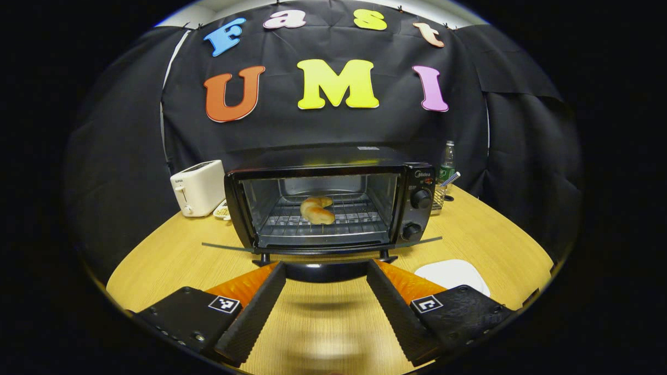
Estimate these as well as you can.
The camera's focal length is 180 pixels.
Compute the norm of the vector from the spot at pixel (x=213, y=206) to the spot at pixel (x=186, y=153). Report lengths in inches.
16.4 inches

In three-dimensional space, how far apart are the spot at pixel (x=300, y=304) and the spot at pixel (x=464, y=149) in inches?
36.9 inches

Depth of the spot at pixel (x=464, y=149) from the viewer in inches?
26.5 inches

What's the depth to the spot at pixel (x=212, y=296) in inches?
2.4 inches

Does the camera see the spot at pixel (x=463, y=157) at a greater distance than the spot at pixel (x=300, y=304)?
yes

